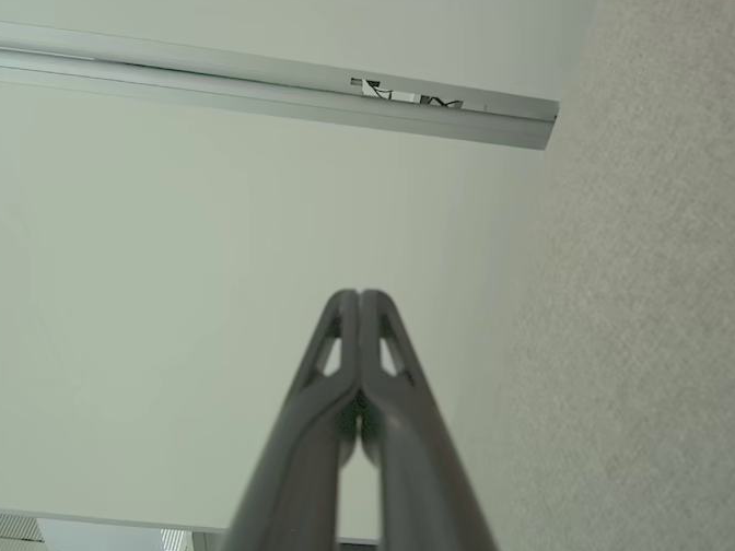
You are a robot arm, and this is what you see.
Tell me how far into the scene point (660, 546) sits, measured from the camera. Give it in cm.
20.5 centimetres
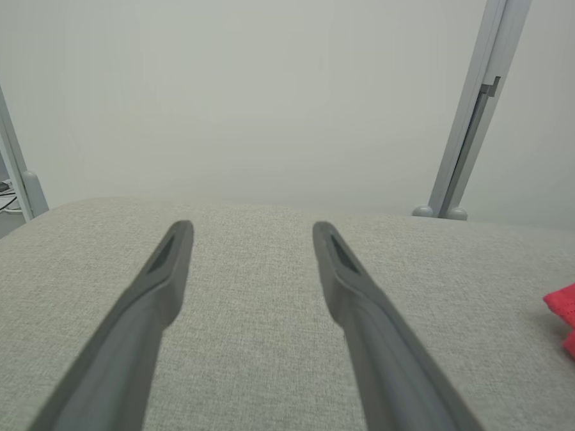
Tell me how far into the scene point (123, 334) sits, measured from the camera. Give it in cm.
6.2 centimetres
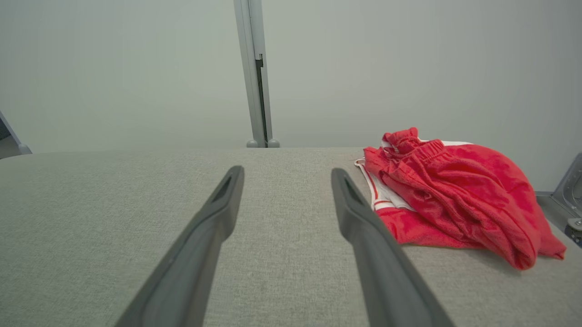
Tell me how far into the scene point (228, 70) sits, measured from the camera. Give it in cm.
63.0 centimetres
